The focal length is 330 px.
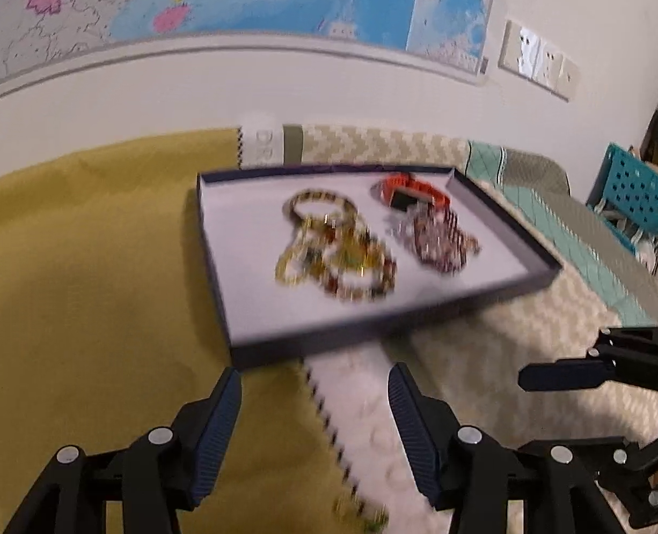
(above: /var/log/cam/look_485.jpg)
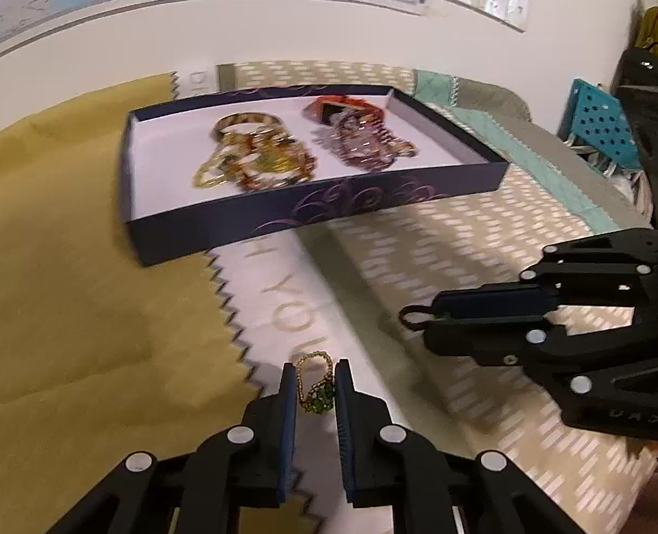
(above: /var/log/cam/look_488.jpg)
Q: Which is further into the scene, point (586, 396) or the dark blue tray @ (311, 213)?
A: the dark blue tray @ (311, 213)
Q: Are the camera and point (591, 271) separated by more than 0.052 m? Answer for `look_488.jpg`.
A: yes
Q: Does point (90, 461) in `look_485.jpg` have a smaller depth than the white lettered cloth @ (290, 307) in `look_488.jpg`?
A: yes
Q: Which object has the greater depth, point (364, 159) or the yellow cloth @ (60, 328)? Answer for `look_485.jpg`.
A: point (364, 159)
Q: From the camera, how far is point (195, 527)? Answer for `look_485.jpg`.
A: 0.101 m
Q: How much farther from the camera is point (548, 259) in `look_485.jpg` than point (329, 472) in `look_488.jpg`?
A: 0.167 m
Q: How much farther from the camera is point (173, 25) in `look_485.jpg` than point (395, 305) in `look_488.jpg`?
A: 0.075 m
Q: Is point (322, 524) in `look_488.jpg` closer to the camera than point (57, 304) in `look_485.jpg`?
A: yes
